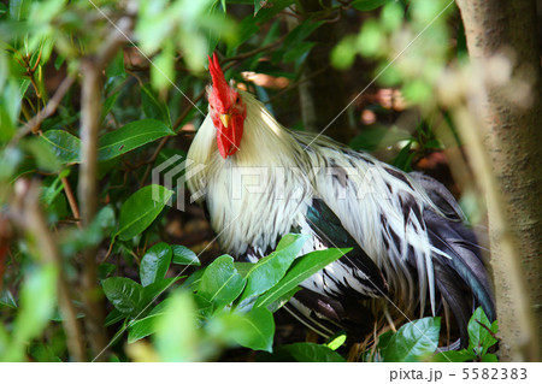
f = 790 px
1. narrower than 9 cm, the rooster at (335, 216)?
No
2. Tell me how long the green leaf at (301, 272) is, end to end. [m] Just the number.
0.106
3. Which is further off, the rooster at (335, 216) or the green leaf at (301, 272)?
rooster
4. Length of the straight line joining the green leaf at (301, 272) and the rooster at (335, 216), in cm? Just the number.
18.8
